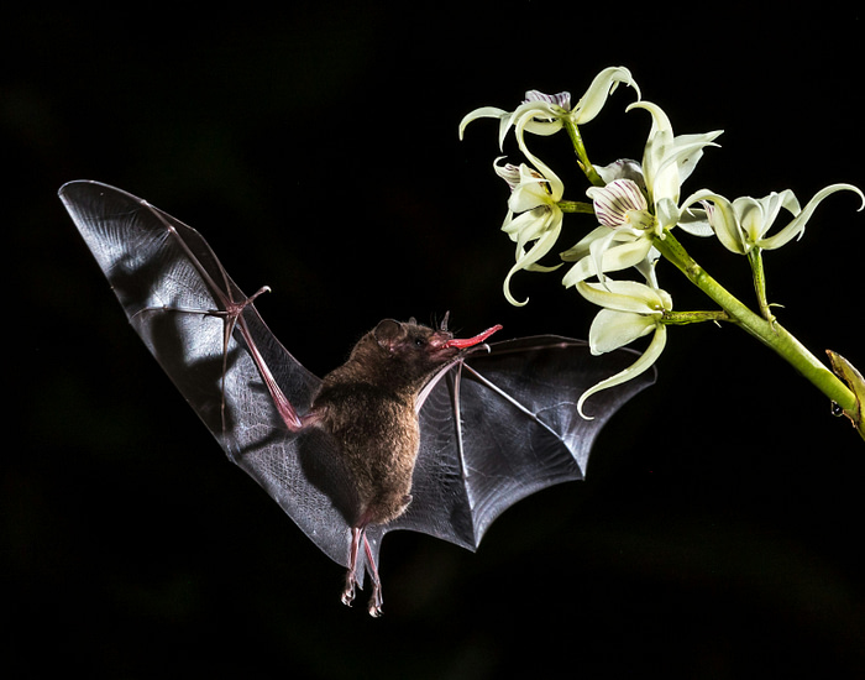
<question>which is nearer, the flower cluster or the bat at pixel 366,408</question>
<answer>The flower cluster.</answer>
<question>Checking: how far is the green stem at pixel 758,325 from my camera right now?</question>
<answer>It's 14.9 inches away.</answer>
